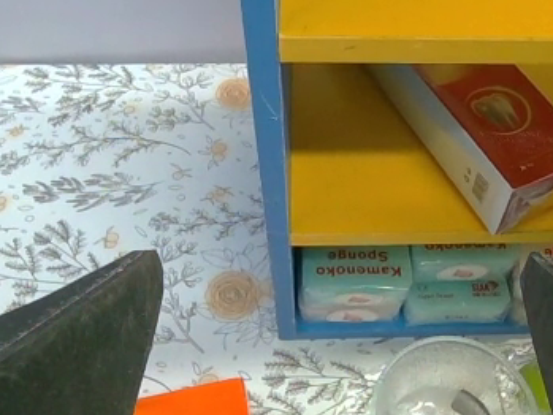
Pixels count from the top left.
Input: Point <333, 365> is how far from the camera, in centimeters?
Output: 42.9cm
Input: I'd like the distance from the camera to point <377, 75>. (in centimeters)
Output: 37.0cm
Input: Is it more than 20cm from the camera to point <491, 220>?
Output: Yes
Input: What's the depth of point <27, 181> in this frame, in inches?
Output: 21.0in
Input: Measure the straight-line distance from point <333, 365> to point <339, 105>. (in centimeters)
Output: 17.9cm
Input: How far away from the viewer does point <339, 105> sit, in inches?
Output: 14.6in
